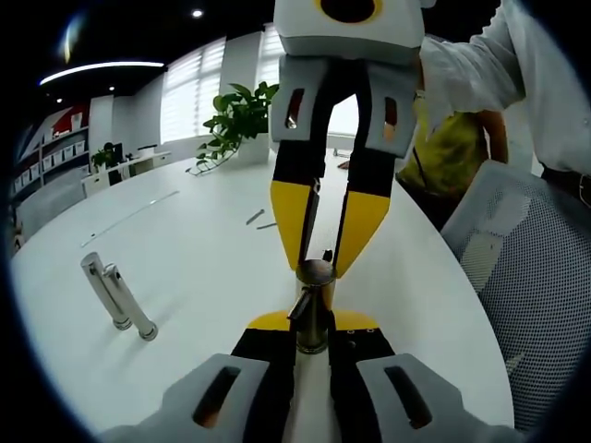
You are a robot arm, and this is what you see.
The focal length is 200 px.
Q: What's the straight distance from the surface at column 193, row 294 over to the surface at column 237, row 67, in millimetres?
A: They're about 3089 millimetres apart.
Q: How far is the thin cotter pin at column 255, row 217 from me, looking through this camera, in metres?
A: Roughly 0.289 metres.
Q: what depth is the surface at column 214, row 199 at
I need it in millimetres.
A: Somewhere near 356 millimetres.
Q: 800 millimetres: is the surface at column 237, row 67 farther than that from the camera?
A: yes
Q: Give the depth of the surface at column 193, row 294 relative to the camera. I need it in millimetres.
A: 140 millimetres from the camera.
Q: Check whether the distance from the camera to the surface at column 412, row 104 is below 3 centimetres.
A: no
